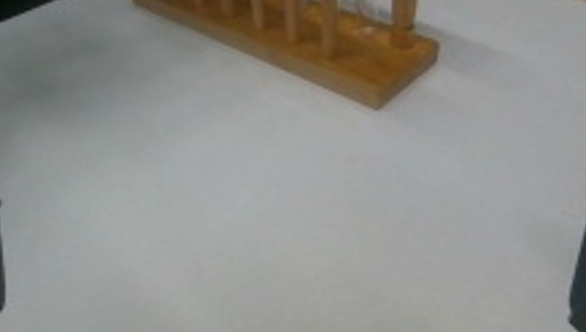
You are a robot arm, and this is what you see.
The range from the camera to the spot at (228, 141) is 340 millimetres.
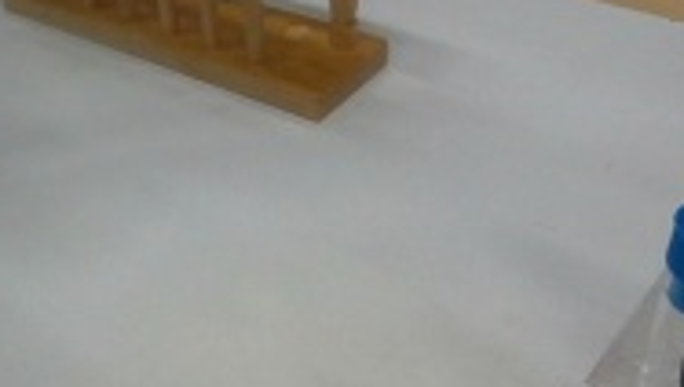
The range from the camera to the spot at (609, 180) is 360 millimetres.
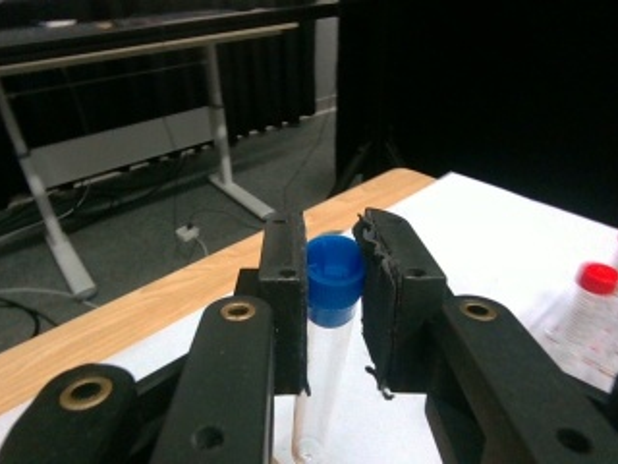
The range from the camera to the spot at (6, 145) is 1699 millimetres.
